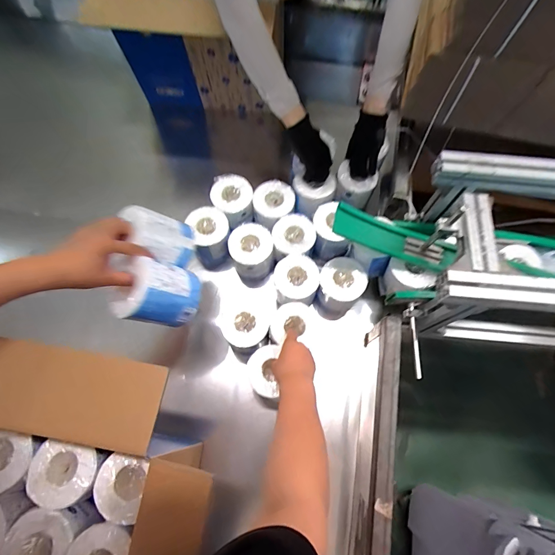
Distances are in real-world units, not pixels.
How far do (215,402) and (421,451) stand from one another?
3.369ft

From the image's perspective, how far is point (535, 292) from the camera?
1.610 feet

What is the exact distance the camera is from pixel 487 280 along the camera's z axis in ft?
1.634

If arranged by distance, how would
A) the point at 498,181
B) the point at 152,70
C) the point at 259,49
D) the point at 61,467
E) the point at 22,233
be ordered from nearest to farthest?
1. the point at 61,467
2. the point at 498,181
3. the point at 259,49
4. the point at 152,70
5. the point at 22,233

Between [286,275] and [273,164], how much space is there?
0.617 meters

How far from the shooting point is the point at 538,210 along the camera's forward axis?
849mm

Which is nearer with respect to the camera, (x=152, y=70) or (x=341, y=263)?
(x=341, y=263)

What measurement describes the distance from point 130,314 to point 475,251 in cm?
53.7

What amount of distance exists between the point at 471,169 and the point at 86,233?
2.106 feet

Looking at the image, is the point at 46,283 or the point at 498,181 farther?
the point at 498,181

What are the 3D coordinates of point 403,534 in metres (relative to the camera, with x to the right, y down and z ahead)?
(0.452, 0.919, 1.180)

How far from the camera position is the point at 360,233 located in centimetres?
63.1

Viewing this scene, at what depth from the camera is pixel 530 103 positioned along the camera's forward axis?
2.025 feet

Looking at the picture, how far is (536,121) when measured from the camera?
644mm

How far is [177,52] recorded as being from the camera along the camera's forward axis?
770mm

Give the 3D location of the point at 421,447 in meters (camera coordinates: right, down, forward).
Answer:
(0.581, 0.686, 1.334)

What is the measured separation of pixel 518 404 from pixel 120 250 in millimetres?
1561

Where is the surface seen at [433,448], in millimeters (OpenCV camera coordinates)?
(628, 687, 1328)

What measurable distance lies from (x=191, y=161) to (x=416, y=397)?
4.118 feet

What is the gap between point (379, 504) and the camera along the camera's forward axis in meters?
0.511

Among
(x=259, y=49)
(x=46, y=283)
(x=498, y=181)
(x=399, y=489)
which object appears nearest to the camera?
(x=46, y=283)

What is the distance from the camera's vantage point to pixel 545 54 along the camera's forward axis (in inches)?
21.22

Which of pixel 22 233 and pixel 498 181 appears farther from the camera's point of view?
pixel 22 233
